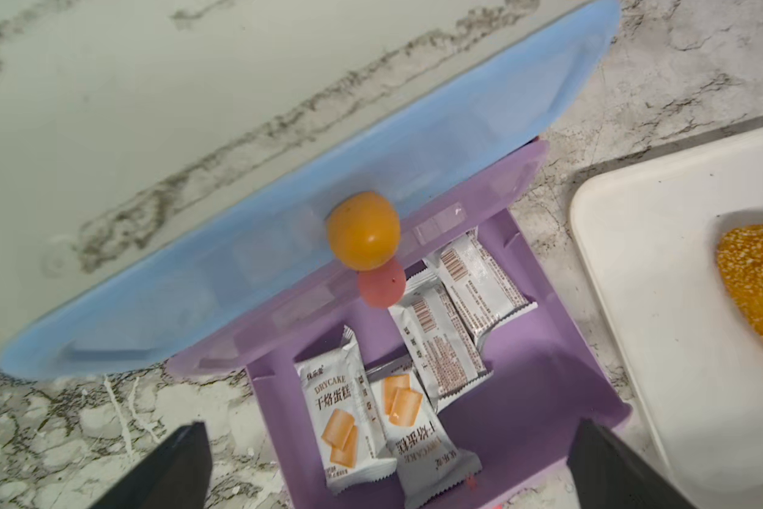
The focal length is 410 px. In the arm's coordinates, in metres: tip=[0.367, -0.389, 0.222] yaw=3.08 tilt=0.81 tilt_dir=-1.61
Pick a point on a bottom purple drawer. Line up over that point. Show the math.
Bottom purple drawer: at (514, 411)
Where the gripper would land: (389, 393)
Error right in the picture ≈ 0.085 m
Error up in the picture ≈ -0.011 m
Picture right, in the arm's axes = (cos(yaw), sin(yaw)) = (cos(3.08), sin(3.08)) = (-0.998, 0.062)
Picture up, in the arm's axes = (-sin(yaw), cos(yaw)) = (-0.062, -0.998)
Move = error right × picture right + error up × picture up = 0.085 × (-0.998, 0.062) + (-0.011) × (-0.062, -0.998) = (-0.084, 0.016) m
Goal = tip + move = (0.367, -0.389) + (-0.084, 0.016) = (0.283, -0.373) m
Length of the move = √((-0.084)² + 0.016²) = 0.086 m
Lined up before the move (within 0.02 m)? 0.086 ≥ 0.02, so no
